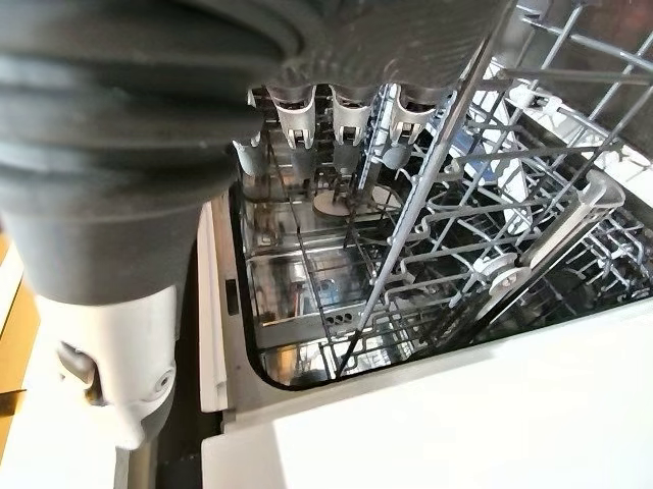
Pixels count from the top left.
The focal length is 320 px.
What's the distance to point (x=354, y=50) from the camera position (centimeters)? Roughly 6.8 cm from the viewpoint.
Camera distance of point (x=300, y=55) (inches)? I'd say 2.6 in.
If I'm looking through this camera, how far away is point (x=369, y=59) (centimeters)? 7.3 cm from the camera.
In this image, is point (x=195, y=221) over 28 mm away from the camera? Yep.
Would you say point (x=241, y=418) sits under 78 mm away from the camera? Nope.
